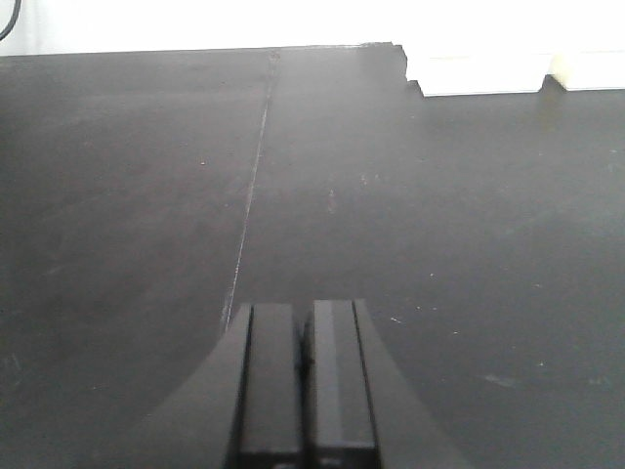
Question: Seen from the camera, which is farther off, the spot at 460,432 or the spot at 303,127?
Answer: the spot at 303,127

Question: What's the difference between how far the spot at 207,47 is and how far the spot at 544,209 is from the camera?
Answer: 36 cm

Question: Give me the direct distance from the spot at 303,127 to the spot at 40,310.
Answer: 30 cm

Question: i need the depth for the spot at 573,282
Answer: 31 cm

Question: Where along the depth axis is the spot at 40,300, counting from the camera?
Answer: 32 cm

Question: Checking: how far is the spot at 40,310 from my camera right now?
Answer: 31 cm

